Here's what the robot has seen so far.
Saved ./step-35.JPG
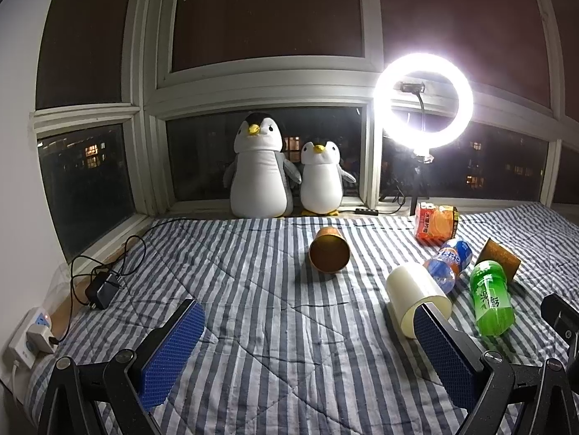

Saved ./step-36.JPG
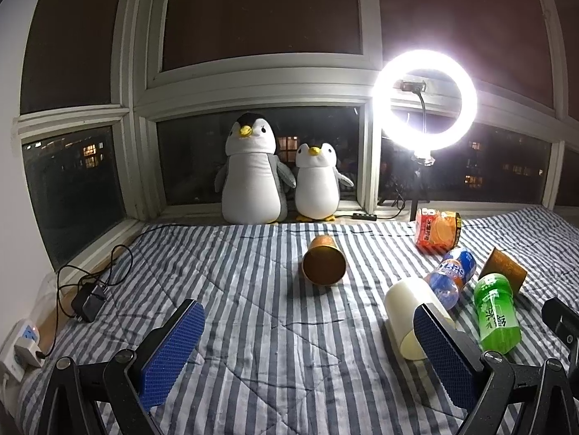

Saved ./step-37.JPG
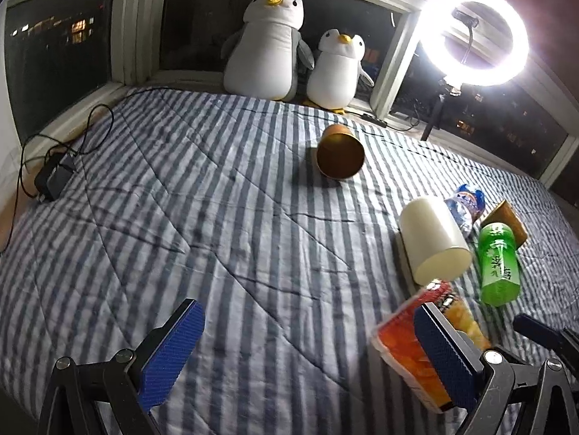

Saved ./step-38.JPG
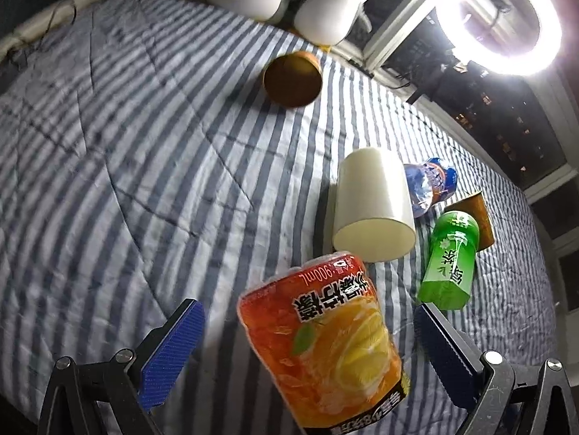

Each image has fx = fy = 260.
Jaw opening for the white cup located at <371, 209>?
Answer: roughly 70 mm
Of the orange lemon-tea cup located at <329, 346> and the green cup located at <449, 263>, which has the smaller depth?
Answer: the orange lemon-tea cup
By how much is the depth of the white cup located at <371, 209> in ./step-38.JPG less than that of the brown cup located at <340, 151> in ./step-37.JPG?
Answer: 165 mm
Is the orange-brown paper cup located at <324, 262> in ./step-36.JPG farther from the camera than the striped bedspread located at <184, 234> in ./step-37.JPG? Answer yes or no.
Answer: yes
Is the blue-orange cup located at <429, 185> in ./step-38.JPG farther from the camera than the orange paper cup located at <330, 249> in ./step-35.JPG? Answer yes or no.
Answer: no
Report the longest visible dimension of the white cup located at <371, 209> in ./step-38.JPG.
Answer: roughly 114 mm
